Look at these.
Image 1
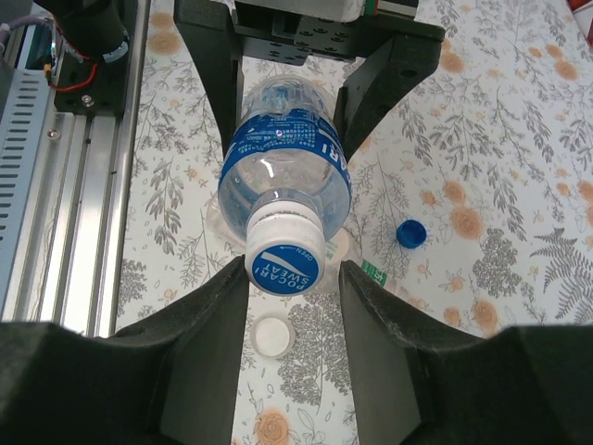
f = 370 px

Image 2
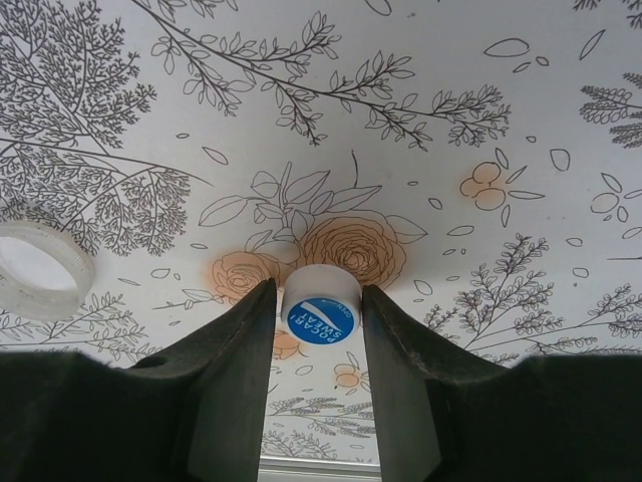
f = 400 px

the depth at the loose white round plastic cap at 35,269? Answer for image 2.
151 millimeters

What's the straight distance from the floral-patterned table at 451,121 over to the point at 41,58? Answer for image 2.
117 millimeters

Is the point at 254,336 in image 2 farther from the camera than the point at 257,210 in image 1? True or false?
false

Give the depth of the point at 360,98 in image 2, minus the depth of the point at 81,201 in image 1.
-254 millimeters

